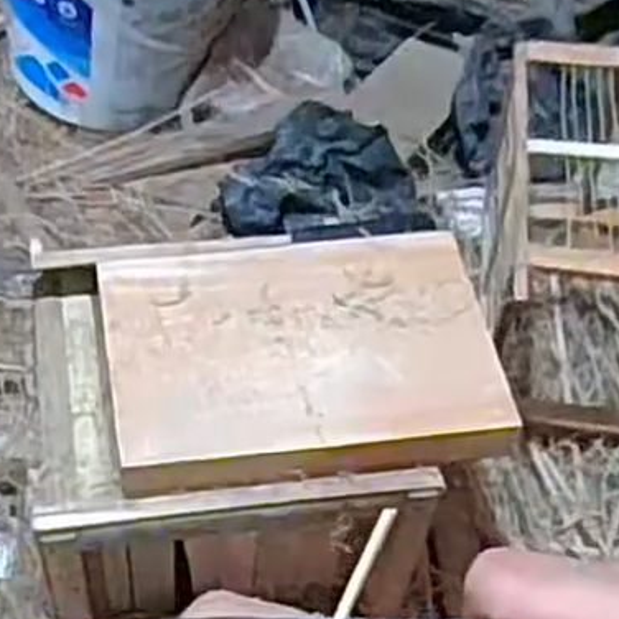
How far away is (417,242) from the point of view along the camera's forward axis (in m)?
0.913

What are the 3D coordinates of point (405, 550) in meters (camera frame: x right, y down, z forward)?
(0.069, 0.174, 0.809)

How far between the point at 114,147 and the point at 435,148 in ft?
1.284

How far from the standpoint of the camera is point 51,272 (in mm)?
924

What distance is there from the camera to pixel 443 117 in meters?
1.354

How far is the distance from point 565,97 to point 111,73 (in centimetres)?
53.0

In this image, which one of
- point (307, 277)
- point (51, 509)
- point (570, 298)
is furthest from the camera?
point (570, 298)

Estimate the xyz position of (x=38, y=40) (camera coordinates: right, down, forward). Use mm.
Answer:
(-319, -317, 1317)

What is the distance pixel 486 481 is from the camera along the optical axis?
1.064 m

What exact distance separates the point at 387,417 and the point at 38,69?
31.49 inches

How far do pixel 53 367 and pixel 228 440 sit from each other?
0.162m

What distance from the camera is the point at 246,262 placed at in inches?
34.55

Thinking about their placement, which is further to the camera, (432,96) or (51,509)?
(432,96)

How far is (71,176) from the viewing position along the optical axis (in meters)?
1.358

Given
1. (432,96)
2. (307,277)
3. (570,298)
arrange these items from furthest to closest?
(432,96)
(570,298)
(307,277)

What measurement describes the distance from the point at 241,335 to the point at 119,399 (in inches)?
4.04

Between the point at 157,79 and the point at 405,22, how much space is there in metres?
0.378

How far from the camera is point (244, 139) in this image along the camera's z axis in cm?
134.3

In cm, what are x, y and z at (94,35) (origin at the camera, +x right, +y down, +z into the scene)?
(-24.3, -30.9, 126.7)

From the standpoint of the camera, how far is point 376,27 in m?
1.558

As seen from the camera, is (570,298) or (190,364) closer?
(190,364)

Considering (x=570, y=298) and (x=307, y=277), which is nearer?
(x=307, y=277)

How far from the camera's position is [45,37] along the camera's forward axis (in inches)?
51.38
